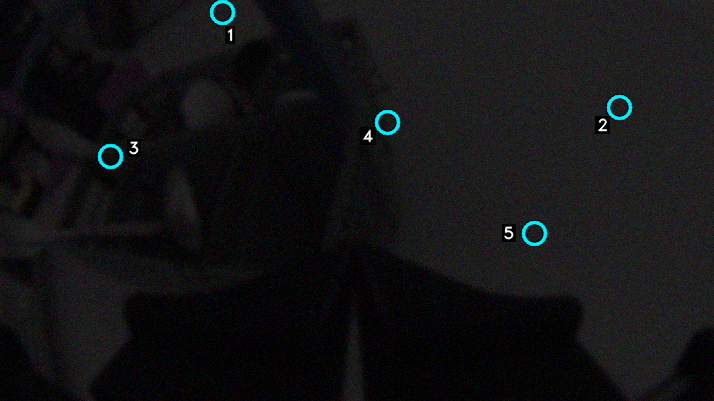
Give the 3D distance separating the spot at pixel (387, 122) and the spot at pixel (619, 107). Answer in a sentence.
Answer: In the real scene, the spot at pixel (387, 122) and the spot at pixel (619, 107) are separated by 21.9 centimetres, point to point.
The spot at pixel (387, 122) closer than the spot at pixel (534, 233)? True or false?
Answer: False.
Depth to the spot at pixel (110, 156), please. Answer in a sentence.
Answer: In camera coordinates, the spot at pixel (110, 156) has a depth of 19.2 centimetres.
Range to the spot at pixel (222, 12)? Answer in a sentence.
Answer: From where the picture was taken, the spot at pixel (222, 12) is about 55.2 centimetres away.
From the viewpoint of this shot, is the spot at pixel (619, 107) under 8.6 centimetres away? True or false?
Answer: False.
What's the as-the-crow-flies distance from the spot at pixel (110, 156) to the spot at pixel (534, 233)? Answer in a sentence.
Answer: Measured point to point, the spot at pixel (110, 156) and the spot at pixel (534, 233) are 31.0 centimetres apart.
